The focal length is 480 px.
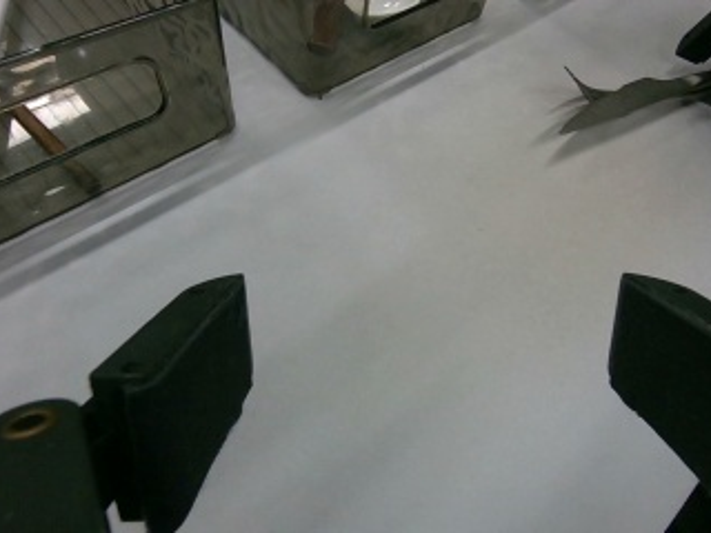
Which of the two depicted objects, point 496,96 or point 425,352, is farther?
point 496,96

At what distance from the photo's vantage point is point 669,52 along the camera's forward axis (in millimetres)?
331

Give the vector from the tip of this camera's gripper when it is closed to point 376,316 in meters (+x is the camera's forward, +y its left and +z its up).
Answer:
(0.102, 0.009, -0.015)

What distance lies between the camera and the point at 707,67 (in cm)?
32.4

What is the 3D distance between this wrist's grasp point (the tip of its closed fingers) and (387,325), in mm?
102

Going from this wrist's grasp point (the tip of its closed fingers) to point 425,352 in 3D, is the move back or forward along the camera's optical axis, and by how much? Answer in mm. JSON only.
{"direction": "forward", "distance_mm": 96}

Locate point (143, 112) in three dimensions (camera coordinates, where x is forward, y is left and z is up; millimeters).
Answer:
(254, 108, 79)

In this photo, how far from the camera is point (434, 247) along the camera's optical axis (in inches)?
9.21

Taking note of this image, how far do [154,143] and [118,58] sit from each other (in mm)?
47

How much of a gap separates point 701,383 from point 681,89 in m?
0.317

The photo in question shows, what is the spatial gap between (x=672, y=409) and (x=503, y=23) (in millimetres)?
317

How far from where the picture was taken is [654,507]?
0.604 ft

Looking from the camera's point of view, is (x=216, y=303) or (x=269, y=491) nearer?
(x=216, y=303)

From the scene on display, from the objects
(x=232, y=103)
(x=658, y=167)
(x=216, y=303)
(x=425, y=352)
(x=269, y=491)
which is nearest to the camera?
(x=216, y=303)

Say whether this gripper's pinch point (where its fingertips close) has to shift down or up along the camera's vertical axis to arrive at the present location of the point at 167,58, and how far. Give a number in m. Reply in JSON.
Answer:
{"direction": "up", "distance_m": 0.091}

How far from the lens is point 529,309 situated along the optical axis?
22.2cm

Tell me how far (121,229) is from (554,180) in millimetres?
221

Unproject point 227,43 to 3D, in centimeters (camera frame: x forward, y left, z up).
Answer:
(28.8, 7.4, 13.1)

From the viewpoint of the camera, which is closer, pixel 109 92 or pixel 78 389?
pixel 78 389

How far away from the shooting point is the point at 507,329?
8.50 inches

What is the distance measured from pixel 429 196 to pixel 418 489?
139 mm

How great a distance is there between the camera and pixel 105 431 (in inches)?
2.65

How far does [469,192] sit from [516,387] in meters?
0.104

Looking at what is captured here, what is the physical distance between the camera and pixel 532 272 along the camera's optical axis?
0.232m

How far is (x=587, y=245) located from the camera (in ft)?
0.795

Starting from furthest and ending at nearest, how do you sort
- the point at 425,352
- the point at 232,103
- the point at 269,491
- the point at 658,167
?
the point at 658,167
the point at 232,103
the point at 425,352
the point at 269,491

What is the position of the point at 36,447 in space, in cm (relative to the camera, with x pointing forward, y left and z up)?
(5.9, 3.7, -2.1)
